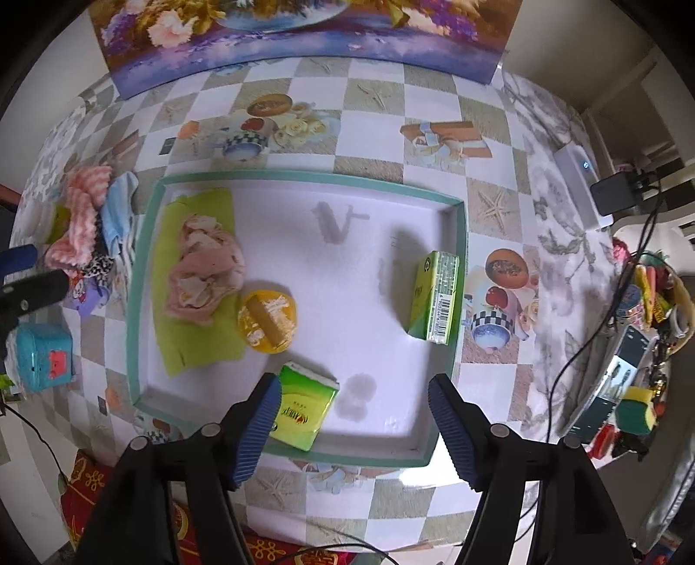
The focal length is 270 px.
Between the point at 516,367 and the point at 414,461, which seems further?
the point at 516,367

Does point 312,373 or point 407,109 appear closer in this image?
point 312,373

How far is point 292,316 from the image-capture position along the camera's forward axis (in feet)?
0.68

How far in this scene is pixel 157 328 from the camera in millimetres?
198

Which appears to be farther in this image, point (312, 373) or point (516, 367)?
point (516, 367)

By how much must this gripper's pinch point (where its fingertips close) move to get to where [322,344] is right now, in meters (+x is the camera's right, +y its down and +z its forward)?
(-0.026, -0.004, 0.094)

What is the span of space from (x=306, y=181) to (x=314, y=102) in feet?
0.39

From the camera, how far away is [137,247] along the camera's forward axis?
19.6 cm

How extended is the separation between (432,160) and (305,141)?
0.13m

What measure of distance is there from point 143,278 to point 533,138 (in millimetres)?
488

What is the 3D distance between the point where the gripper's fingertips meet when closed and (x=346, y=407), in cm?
10.8

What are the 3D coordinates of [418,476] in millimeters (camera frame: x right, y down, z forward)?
(67, 173, 225)

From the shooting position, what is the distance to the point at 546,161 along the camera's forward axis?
9.34 inches

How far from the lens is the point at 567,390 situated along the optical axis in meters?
0.23

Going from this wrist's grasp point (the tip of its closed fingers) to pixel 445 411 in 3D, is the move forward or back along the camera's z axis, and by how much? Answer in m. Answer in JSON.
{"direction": "back", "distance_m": 0.036}

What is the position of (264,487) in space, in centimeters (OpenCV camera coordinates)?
(-9.1, 18.9, 22.0)

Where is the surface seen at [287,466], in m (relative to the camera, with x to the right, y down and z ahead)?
(-0.063, 0.157, 0.222)

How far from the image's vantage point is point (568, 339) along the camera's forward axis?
233 millimetres

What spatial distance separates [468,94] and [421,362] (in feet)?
1.08

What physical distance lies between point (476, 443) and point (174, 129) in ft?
1.34

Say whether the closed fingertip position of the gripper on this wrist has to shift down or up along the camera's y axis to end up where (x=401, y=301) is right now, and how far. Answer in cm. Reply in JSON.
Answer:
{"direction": "up", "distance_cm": 4.0}

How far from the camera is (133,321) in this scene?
20.2cm

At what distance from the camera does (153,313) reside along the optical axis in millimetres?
199

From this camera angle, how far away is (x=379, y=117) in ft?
0.76

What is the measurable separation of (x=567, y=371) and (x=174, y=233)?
1.465 ft
